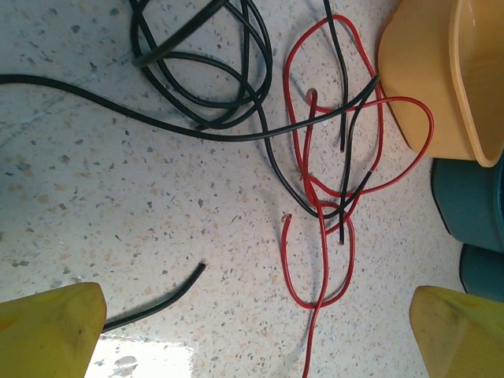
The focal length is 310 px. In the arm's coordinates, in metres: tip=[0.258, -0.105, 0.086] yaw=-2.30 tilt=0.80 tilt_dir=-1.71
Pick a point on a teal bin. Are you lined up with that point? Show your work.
Teal bin: at (466, 188)
Where the gripper would land if it went straight down: (156, 250)
Offset right in the picture: about 0.310 m
Offset up in the picture: about 0.021 m
Picture right, in the arm's axes = (cos(yaw), sin(yaw)) = (cos(-2.30), sin(-2.30)) = (-0.666, -0.746)
Picture up, in the arm's axes = (-sin(yaw), cos(yaw)) = (0.746, -0.666)
Move = offset right * picture right + offset up * picture up = 0.310 * (-0.666, -0.746) + 0.021 * (0.746, -0.666) = (-0.191, -0.245) m
Target = tip + move = (0.258, -0.105) + (-0.191, -0.245) = (0.067, -0.350) m
Distance to move = sqrt((-0.191)^2 + (-0.245)^2) = 0.311 m
Lined up (within 0.02 m)? 0.311 >= 0.02, so no
